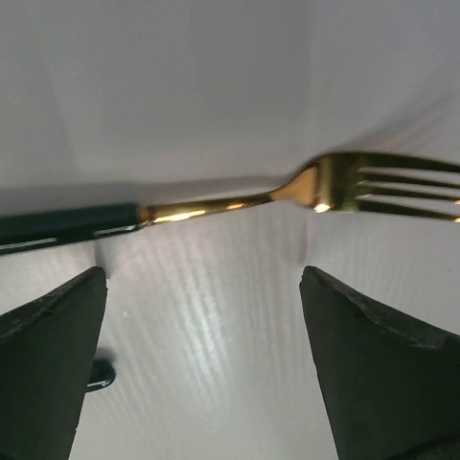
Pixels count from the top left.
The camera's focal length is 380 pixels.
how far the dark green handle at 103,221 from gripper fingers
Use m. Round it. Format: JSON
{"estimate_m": 0.04}
